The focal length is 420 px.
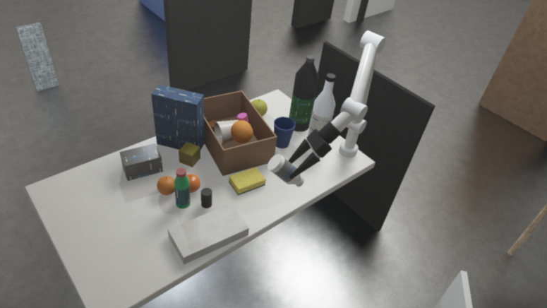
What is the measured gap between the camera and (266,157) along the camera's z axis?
1492mm

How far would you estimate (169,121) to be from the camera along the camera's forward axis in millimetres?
1443

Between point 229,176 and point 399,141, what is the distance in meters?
0.799

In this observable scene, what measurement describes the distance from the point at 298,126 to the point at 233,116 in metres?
0.271

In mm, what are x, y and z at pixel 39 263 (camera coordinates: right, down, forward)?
(-1020, 476, 1800)

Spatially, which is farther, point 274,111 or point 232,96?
point 274,111

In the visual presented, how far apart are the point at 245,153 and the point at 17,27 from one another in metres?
1.890

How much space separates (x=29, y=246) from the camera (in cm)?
185.5

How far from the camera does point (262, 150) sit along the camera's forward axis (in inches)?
57.34

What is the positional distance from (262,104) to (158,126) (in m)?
0.431

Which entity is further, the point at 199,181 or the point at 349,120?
the point at 199,181

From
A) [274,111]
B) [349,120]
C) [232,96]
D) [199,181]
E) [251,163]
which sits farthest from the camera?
[274,111]

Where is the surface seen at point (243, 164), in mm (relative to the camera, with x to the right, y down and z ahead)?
(-104, 38, 1460)

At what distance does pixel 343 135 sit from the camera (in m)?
2.055

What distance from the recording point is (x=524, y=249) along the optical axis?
2139mm

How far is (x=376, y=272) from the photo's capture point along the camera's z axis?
1.949 metres

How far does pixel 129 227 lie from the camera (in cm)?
124.8
